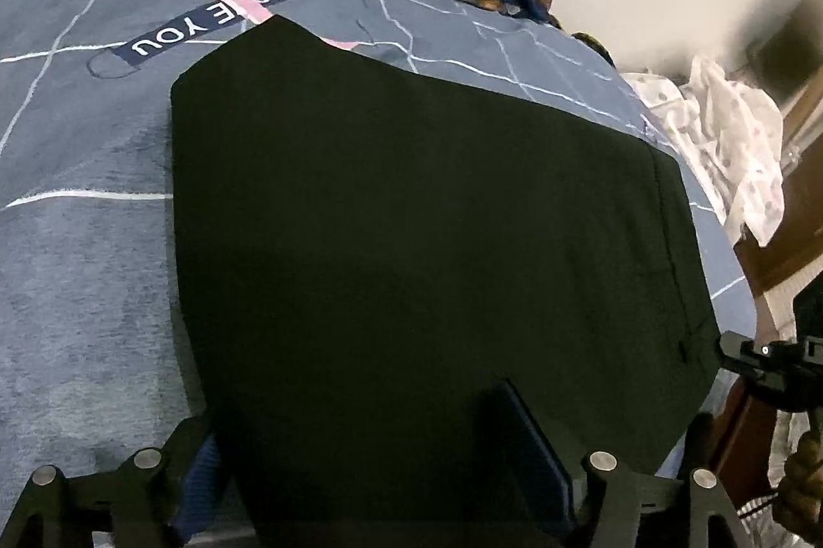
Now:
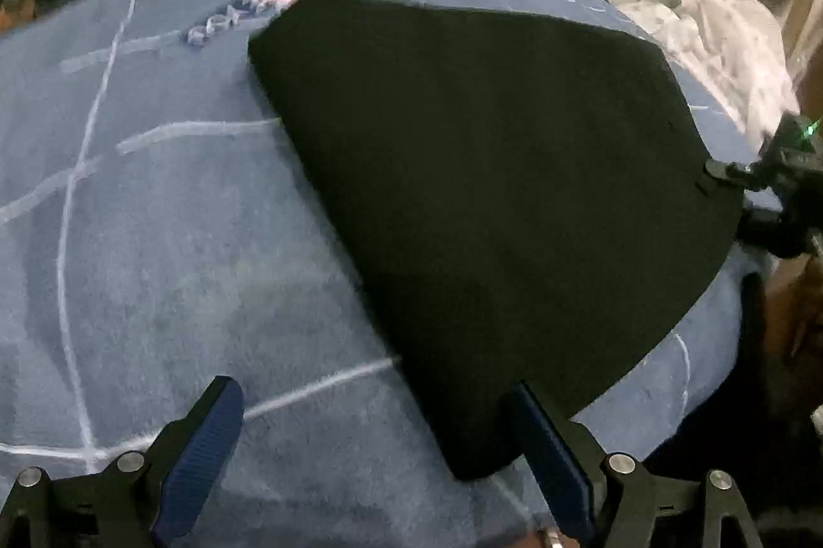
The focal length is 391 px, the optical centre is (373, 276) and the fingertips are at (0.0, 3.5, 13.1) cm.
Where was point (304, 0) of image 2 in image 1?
[252, 37]
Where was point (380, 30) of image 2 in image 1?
[338, 89]
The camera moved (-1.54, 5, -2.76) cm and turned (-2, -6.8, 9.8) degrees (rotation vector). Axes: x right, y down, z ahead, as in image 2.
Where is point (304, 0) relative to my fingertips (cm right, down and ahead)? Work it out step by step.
Match in image 1: (252, 37)
Lens distortion: too large to triangulate
Depth ~ 18.1 cm
Right of the camera ~ -4.0 cm
Down from the camera ~ -15.8 cm
Offset = (right, down, depth) - fingertips = (-4.0, -15.8, 18.1) - (0.0, 3.5, 13.1) = (-4.0, -19.3, 5.0) cm
If I closed now, would that point be between the fingertips? no
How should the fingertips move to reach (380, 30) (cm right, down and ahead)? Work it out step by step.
Match in image 1: (338, 89)
Lens distortion: too large to triangulate
Depth ~ 17.5 cm
Right of the camera ~ 0.4 cm
Down from the camera ~ -12.8 cm
Offset = (right, down, depth) - fingertips = (0.4, -12.8, 17.5) - (0.0, 3.5, 13.1) = (0.4, -16.3, 4.4) cm
If I closed now, would that point be between the fingertips? no
